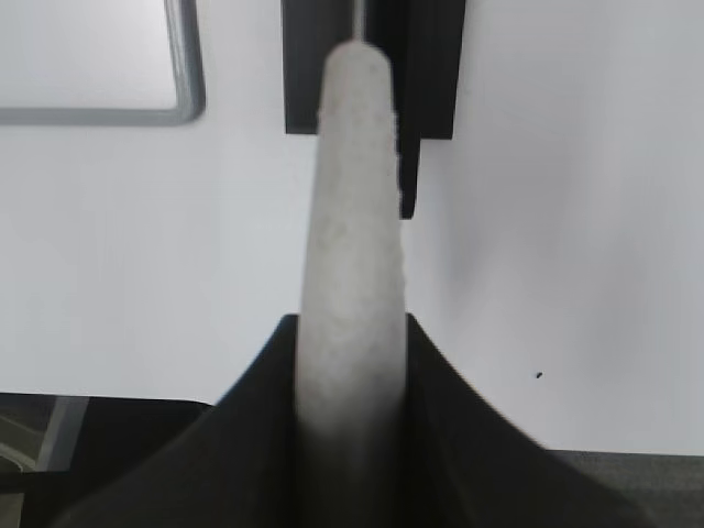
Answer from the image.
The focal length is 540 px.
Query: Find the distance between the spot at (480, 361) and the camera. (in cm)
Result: It's 30.7 cm away.
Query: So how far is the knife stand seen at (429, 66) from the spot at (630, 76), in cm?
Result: 9.0 cm
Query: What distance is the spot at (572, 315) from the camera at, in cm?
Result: Approximately 29.4 cm.
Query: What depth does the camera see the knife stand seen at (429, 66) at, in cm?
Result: Its depth is about 23.5 cm.
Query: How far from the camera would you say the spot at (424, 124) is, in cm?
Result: It's roughly 24.7 cm from the lens.
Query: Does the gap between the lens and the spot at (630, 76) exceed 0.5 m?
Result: Nope.
